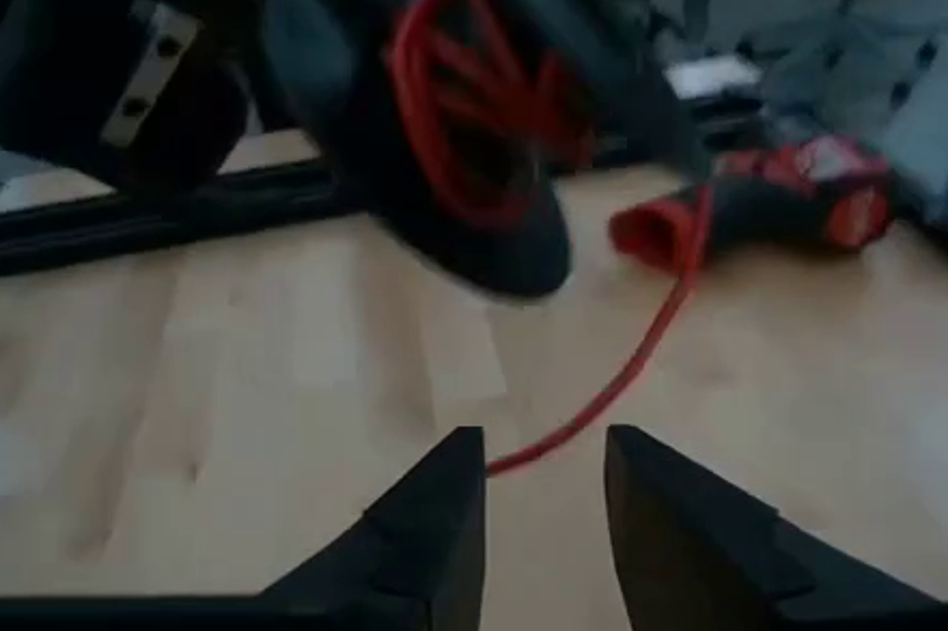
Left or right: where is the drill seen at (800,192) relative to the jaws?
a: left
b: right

b

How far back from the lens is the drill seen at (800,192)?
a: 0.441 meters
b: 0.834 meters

a

